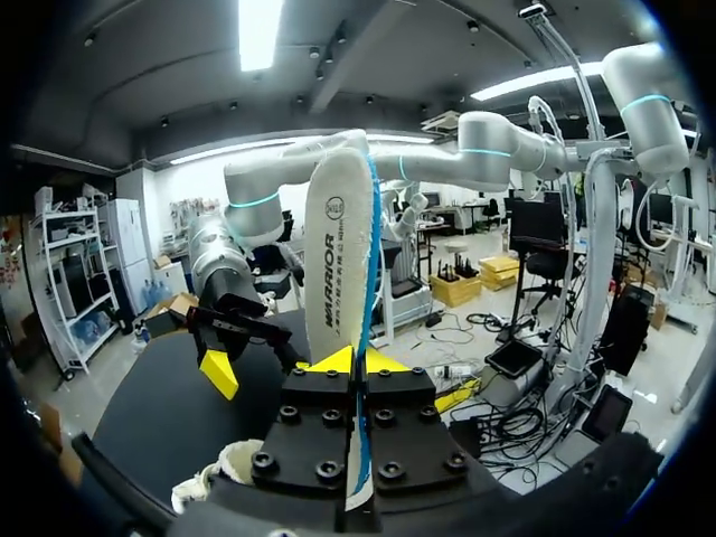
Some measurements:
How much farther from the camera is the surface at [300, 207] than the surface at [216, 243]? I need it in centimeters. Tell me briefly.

390 centimetres.

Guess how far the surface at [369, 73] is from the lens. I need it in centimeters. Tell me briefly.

Depth: 313 centimetres.

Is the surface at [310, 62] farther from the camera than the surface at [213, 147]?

no

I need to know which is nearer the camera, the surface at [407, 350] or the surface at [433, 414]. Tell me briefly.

Looks like the surface at [433, 414].

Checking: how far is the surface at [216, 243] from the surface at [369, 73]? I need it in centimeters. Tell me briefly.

roughly 432 centimetres

